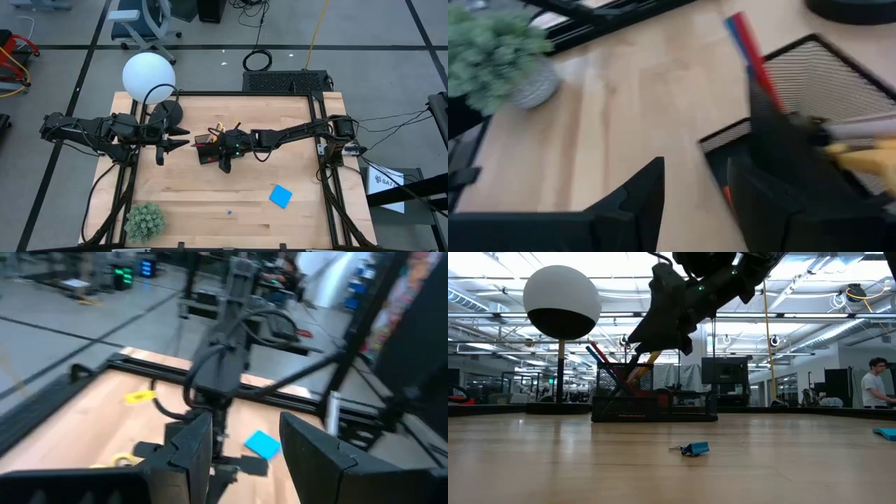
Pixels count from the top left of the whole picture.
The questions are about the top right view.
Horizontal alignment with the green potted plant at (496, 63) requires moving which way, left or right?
The green potted plant at (496, 63)? left.

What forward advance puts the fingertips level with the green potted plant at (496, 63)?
It's 0.194 m.

